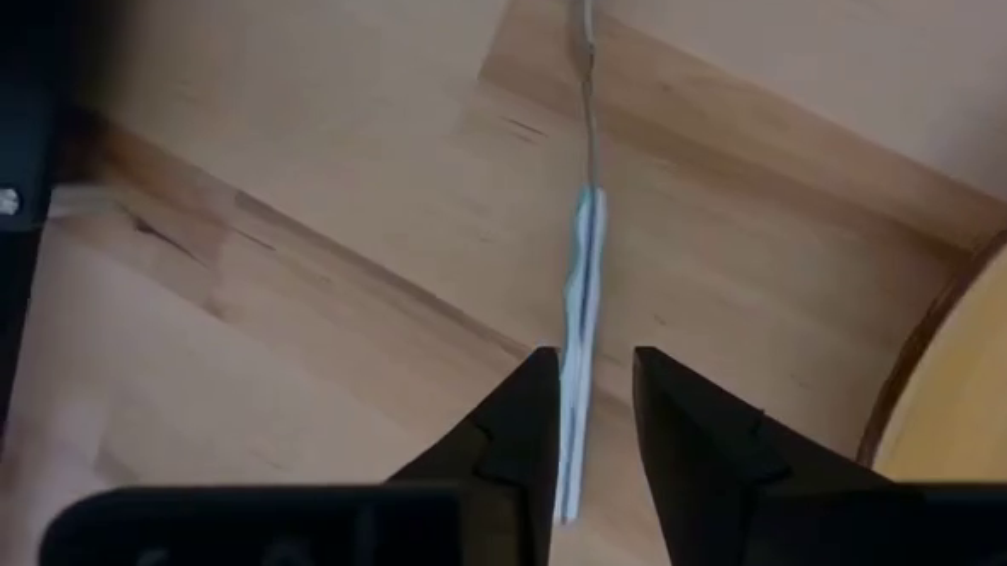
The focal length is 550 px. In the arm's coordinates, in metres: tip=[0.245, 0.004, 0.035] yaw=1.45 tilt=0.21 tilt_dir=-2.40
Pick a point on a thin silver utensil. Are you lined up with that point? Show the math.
Thin silver utensil: at (581, 295)
Spot straight below the gripper: (613, 309)
Offset right in the picture ≈ -0.009 m
Offset up in the picture ≈ 0.003 m
Picture right, in the arm's axes = (cos(yaw), sin(yaw)) = (cos(1.45), sin(1.45)) = (0.121, 0.993)
Picture up, in the arm's axes = (-sin(yaw), cos(yaw)) = (-0.993, 0.121)
Move = offset right * picture right + offset up * picture up = -0.009 * (0.121, 0.993) + 0.003 * (-0.993, 0.121) = (-0.004, -0.009) m
New position = tip + move = (0.245, 0.004) + (-0.004, -0.009) = (0.241, -0.005) m
Distance to move = sqrt((-0.004)^2 + (-0.009)^2) = 0.010 m
Lined up (within 0.02 m)? 0.010 < 0.02, so yes
